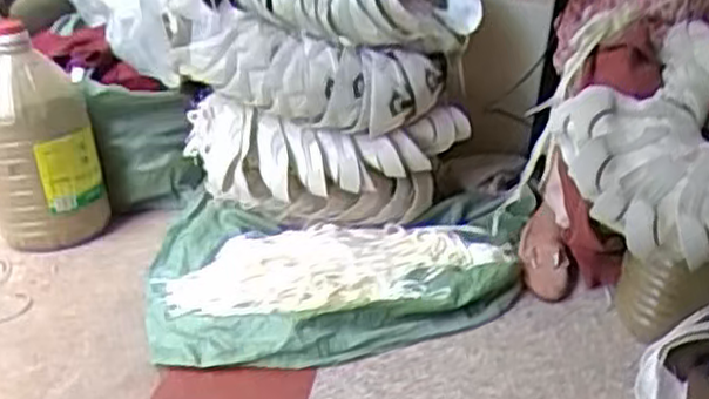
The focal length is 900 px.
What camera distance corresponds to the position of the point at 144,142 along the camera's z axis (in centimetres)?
185.6

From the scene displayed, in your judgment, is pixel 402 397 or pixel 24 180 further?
pixel 24 180

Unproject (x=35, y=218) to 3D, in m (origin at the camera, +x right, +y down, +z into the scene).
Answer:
(-0.656, 0.041, 1.938)

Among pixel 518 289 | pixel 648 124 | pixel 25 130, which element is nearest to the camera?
pixel 648 124

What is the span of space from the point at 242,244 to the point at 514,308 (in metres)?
0.499

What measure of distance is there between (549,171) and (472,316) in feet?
0.920

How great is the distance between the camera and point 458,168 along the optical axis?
177.7 centimetres

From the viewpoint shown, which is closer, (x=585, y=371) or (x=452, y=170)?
(x=585, y=371)

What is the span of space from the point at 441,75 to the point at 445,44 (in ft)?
0.200

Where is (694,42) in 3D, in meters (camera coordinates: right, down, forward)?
(0.512, -0.237, 1.330)

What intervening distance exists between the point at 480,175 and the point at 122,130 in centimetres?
71.9

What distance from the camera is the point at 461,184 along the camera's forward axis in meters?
1.771

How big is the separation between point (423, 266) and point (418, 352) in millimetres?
179

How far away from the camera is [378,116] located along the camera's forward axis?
1.472 m

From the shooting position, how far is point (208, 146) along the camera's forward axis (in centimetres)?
166.6

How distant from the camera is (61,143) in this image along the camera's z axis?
1715 millimetres

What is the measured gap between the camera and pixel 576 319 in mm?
1483

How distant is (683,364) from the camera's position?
4.087 feet

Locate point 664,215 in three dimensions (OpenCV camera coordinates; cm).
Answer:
(41.0, 2.0, 116.2)

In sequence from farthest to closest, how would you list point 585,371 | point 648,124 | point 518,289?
point 518,289
point 585,371
point 648,124

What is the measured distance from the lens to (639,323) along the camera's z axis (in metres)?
1.381

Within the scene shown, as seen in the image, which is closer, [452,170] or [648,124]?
[648,124]

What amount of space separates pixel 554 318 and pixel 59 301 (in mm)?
851
